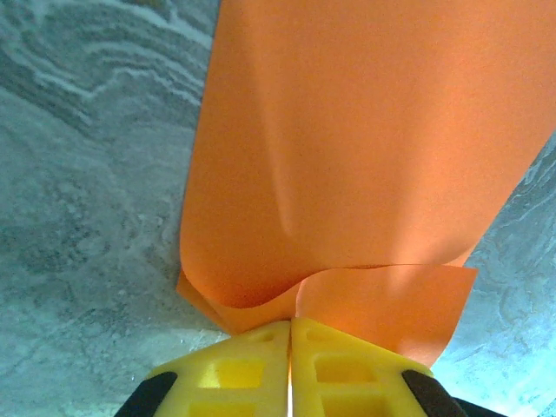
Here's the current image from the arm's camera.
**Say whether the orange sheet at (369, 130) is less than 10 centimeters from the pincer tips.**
yes

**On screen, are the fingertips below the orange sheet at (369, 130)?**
yes

